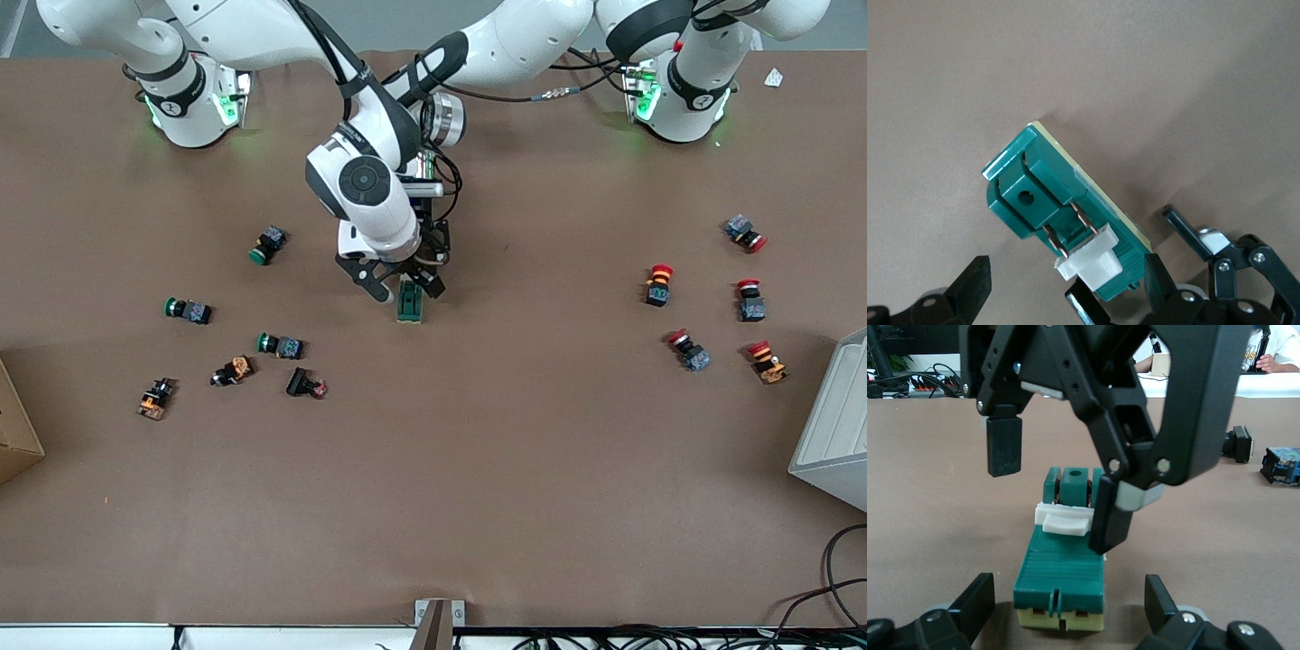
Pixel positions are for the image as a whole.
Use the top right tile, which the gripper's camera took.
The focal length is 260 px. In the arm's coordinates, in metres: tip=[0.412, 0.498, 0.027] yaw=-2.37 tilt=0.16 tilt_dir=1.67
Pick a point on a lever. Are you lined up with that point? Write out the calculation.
Lever: pixel (1090, 265)
Spot straight below the gripper: (1067, 258)
Offset right in the image ≈ 0.015 m
Offset up in the image ≈ 0.007 m (as if seen from straight overhead; perspective puts the point's pixel below the landing spot)
Image right, in the arm's axes = (cos(yaw), sin(yaw)) = (cos(-2.37), sin(-2.37)) = (-0.717, -0.697)
Image up, in the arm's axes = (-sin(yaw), cos(yaw)) = (0.697, -0.717)
Move = offset right × image right + offset up × image up = 0.015 × (-0.717, -0.697) + 0.007 × (0.697, -0.717) = (-0.006, -0.015) m
New position = tip + move = (0.412, 0.498) + (-0.006, -0.015) = (0.406, 0.483) m
Distance to move = √((-0.006)² + (-0.015)²) = 0.016 m
Lined up (within 0.02 m)? 0.016 < 0.02, so yes
